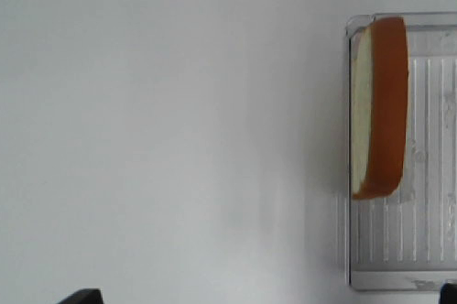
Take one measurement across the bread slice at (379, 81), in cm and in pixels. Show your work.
Actual size ≈ 10.0 cm
Endpoints: (379, 19), (379, 196)
Apparent size = 196 - 19 = 177 px
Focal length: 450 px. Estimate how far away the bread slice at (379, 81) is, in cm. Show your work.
Distance = focal length * actual size / apparent size = 450 * 10.0 / 177 = 25.4 cm
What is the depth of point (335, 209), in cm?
37.3
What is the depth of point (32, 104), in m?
0.374
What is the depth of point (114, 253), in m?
0.374
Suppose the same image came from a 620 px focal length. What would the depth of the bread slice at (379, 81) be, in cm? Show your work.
Distance = focal length * actual size / apparent size = 620 * 10.0 / 177 = 35.0 cm
